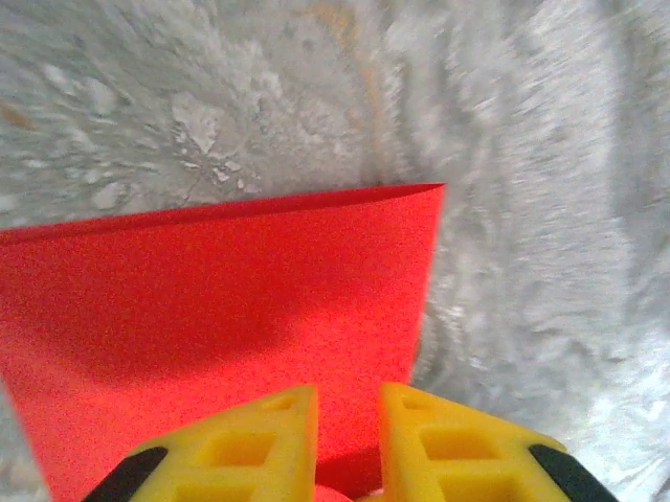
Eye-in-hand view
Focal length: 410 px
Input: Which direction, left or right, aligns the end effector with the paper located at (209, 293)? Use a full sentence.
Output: Relative to the gripper, the paper located at (209, 293) is on the left.
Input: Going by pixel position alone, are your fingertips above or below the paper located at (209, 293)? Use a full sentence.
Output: The fingertips appear below the paper located at (209, 293) in the image.
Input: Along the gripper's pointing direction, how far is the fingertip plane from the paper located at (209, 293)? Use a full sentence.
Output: The remaining forward travel before the fingers are even with the paper located at (209, 293) is 0.6 centimeters.
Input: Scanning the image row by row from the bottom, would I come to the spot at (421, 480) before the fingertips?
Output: Yes.
